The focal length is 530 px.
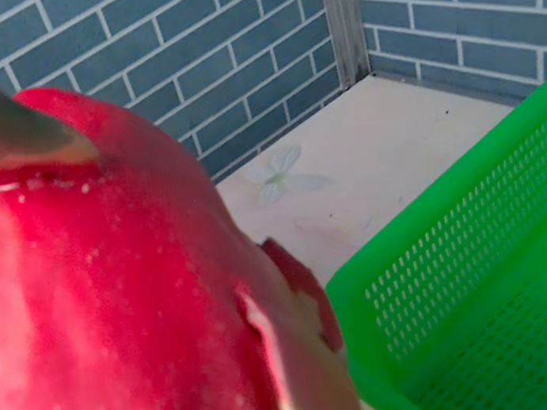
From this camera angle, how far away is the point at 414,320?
45.7 cm

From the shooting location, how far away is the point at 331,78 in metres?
0.878

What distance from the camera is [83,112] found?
0.291 feet

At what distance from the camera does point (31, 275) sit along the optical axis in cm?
7.1

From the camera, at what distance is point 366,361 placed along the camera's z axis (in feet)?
1.366

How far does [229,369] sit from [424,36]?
0.760 meters

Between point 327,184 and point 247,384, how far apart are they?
23.17 inches

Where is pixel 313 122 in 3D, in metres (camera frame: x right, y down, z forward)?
(0.045, -0.106, 0.771)

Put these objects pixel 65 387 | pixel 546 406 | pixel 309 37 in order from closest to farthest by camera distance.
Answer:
pixel 65 387
pixel 546 406
pixel 309 37

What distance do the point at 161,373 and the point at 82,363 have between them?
11 mm

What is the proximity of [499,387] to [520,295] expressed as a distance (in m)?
0.084

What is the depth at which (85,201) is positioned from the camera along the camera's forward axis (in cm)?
7.9

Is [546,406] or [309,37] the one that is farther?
[309,37]

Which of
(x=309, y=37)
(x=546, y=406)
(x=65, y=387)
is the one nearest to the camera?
(x=65, y=387)

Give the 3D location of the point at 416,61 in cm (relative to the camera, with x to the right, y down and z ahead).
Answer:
(18.2, -18.7, 81.2)

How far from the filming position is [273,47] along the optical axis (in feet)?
2.576

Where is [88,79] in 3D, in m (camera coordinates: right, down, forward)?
(-0.223, -0.142, 0.614)

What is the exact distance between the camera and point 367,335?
0.423 metres

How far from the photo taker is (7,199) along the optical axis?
7.3cm

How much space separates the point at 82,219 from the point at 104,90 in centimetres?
60.0

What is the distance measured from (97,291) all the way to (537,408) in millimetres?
422

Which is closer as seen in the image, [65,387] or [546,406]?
[65,387]
